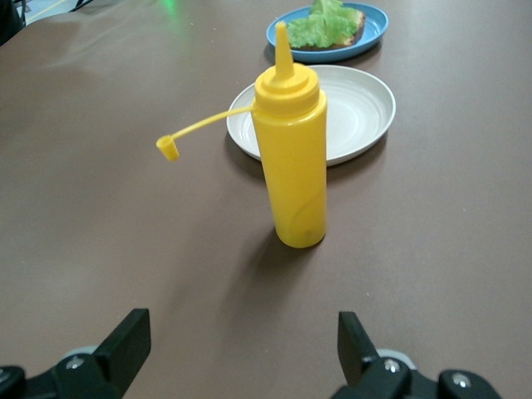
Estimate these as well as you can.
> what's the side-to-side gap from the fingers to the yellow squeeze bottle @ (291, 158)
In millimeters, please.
right 26 mm
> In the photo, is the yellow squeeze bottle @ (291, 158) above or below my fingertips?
above
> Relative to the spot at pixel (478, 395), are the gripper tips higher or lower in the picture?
higher
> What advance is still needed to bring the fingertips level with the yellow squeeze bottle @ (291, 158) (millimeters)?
55 mm
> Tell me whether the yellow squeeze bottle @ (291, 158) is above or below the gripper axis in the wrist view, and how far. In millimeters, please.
up 82 mm
